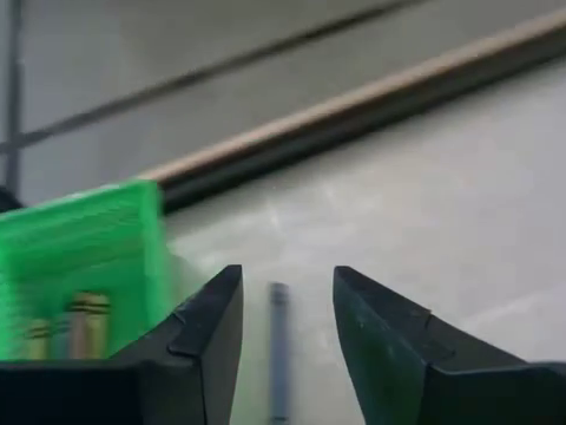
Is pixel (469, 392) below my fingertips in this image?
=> Yes.
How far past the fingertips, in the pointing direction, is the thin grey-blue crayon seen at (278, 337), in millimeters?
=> 77mm more.
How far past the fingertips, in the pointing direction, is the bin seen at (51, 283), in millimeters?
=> 117mm more.
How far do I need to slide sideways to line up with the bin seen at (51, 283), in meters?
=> 0.141m left, approximately.
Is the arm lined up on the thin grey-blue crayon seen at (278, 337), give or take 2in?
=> no
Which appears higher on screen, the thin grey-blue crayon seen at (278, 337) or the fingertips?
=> The fingertips are higher in the camera image.
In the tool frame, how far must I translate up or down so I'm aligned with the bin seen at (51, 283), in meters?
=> You'd move 0.068m down.
